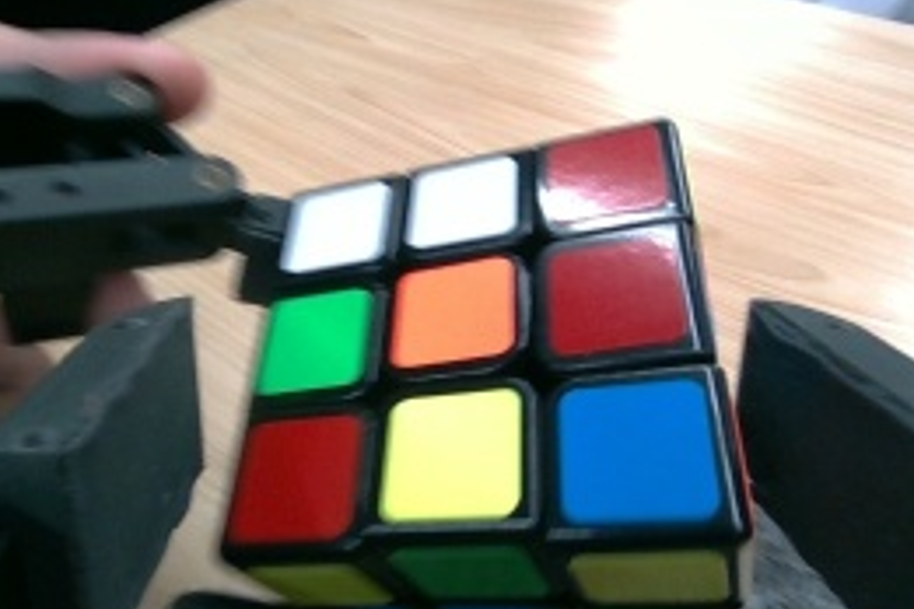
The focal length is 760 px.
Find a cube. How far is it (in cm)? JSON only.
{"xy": [460, 404], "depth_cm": 9.5}
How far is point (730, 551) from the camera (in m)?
0.071
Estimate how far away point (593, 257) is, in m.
0.095
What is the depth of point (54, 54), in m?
0.137
